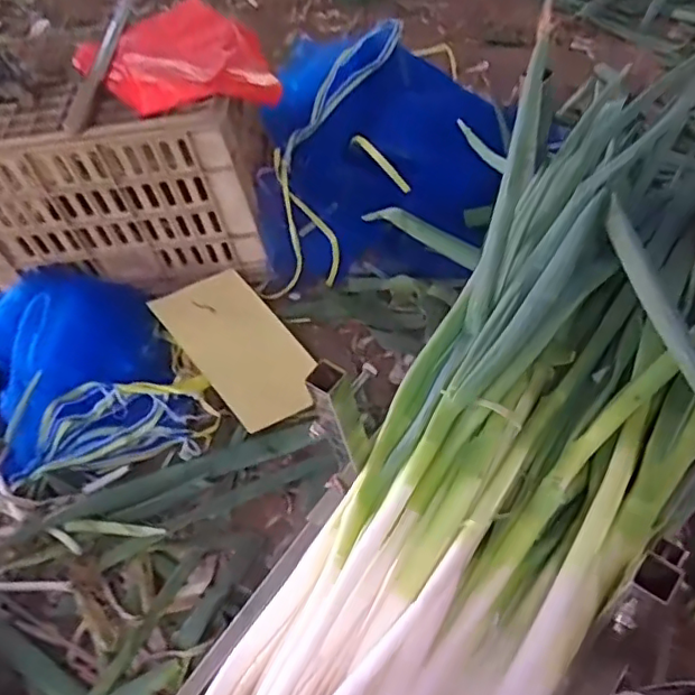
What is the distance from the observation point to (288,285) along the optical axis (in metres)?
1.111

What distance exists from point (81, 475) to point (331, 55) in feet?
2.997

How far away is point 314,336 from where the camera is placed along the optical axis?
1.054 metres

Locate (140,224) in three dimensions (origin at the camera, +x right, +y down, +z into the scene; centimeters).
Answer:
(-32.6, -18.7, 107.5)

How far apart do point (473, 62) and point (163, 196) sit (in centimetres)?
86.1

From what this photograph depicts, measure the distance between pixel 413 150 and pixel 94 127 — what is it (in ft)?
1.667

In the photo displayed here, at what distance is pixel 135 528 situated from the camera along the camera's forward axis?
0.857 meters

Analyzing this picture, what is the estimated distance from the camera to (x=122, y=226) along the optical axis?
42.46 inches

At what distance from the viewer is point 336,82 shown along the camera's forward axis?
3.870ft

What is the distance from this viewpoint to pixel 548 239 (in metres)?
0.571

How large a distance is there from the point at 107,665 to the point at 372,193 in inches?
32.90

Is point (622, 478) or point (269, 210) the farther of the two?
point (269, 210)

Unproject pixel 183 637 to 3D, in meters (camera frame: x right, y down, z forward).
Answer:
(-0.203, 0.363, 0.757)

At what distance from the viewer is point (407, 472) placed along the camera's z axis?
519 mm

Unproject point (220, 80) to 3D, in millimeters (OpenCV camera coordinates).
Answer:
(-174, -369, 967)

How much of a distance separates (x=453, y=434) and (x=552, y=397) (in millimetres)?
98

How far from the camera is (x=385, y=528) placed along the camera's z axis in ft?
1.666

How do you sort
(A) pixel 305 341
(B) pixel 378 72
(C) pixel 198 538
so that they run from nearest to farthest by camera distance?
(C) pixel 198 538
(A) pixel 305 341
(B) pixel 378 72

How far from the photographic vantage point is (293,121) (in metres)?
1.182

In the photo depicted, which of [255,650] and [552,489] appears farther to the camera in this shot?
[255,650]

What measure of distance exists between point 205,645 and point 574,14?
1.558m

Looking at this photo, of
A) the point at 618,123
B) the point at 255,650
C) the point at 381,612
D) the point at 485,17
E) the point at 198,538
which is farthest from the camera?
the point at 485,17

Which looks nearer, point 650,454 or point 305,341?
point 650,454
